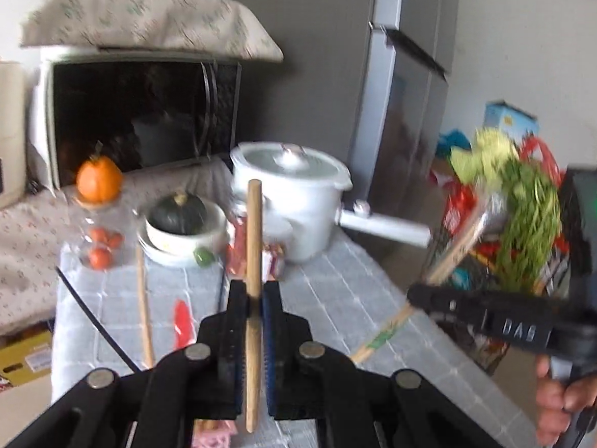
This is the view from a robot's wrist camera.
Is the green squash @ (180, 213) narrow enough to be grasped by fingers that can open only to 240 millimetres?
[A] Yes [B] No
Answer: A
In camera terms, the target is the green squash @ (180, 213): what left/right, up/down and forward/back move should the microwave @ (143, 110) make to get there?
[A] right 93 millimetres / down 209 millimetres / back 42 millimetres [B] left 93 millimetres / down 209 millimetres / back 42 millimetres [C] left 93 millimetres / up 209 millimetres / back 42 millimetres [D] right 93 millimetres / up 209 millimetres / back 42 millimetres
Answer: A
